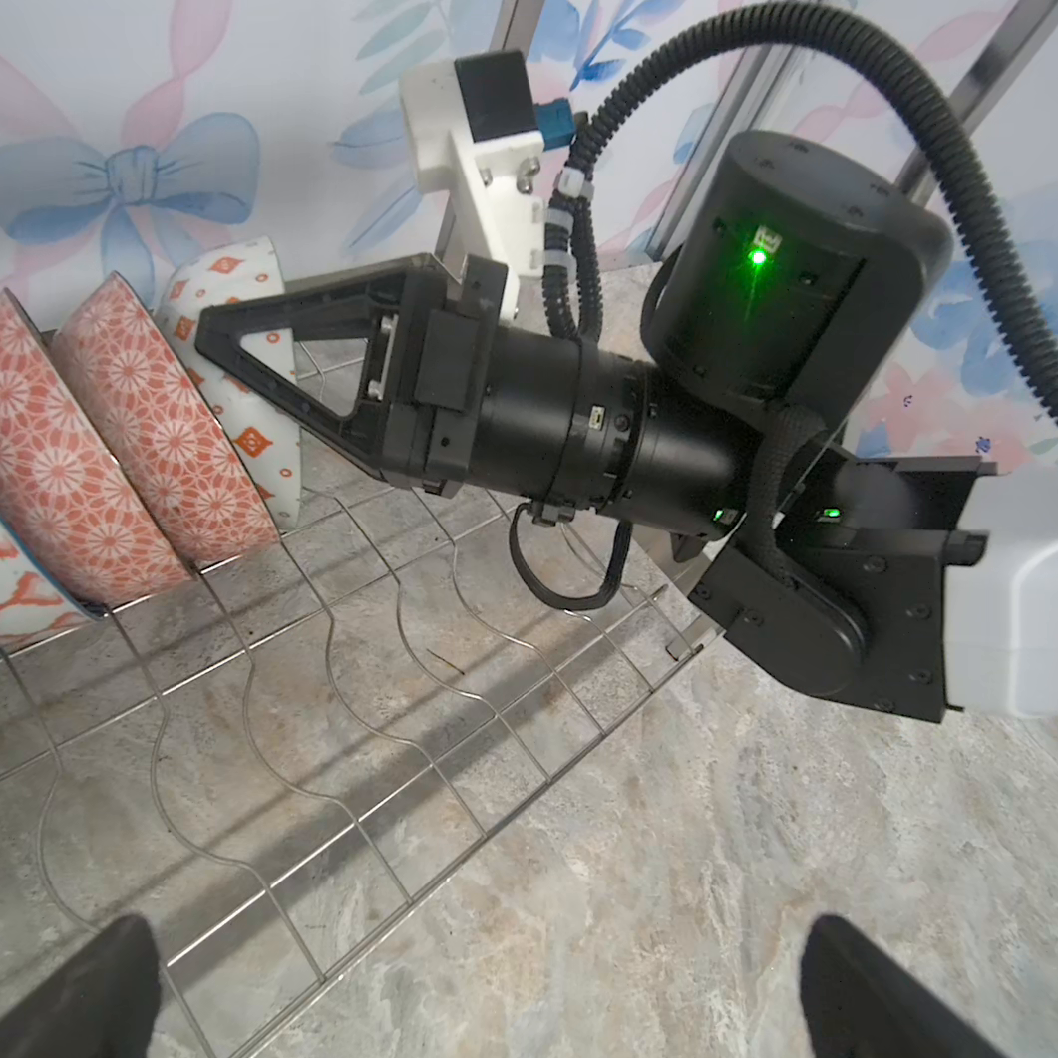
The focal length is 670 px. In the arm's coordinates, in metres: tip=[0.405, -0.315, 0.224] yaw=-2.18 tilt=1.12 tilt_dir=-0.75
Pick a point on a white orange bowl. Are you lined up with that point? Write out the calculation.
White orange bowl: pixel (249, 294)
Where the gripper would land, going straight down: (327, 1048)
Offset right in the image ≈ -0.071 m
Offset up in the image ≈ 0.208 m
Image right, in the arm's axes = (cos(yaw), sin(yaw)) = (cos(-2.18), sin(-2.18)) = (-0.572, -0.820)
Image up, in the arm's axes = (-sin(yaw), cos(yaw)) = (0.820, -0.572)
Move = offset right × image right + offset up × image up = -0.071 × (-0.572, -0.820) + 0.208 × (0.820, -0.572) = (0.211, -0.061) m
Target = tip + move = (0.405, -0.315) + (0.211, -0.061) = (0.616, -0.376) m
Distance to move = √(0.211² + (-0.061)²) = 0.220 m
Lined up (within 0.02 m)? 0.220 ≥ 0.02, so no
